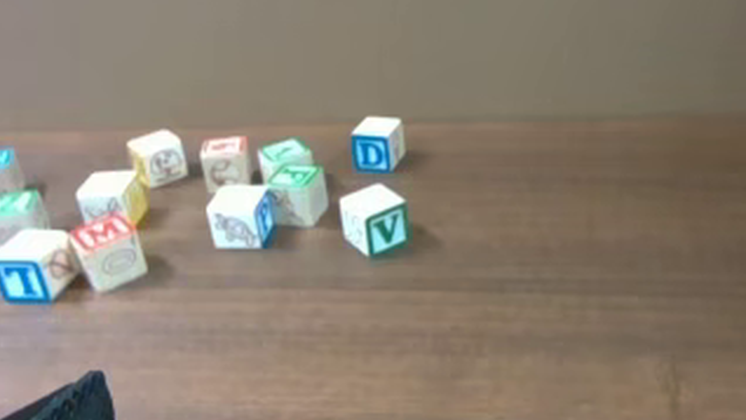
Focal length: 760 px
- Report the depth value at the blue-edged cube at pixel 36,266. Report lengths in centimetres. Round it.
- 42 centimetres.
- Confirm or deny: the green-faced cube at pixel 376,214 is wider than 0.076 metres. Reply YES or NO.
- NO.
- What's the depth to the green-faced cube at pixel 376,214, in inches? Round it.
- 18 inches.
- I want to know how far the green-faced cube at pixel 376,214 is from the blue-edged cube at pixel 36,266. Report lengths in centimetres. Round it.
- 19 centimetres.
